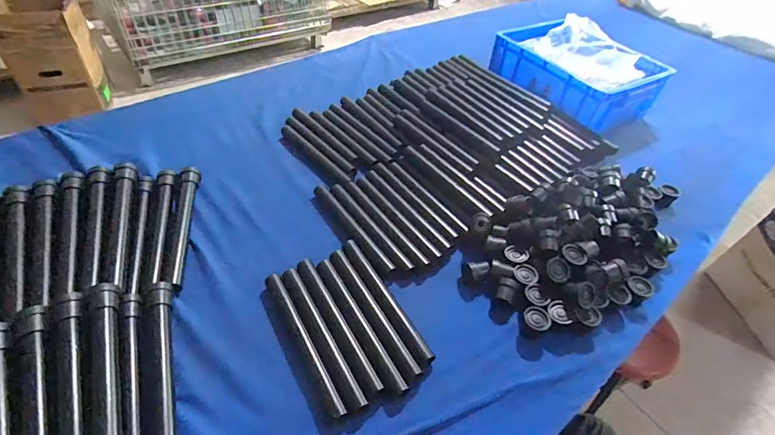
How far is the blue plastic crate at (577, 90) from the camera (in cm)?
93.6
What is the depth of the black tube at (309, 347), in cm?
51.3
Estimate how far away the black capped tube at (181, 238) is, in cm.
63.1
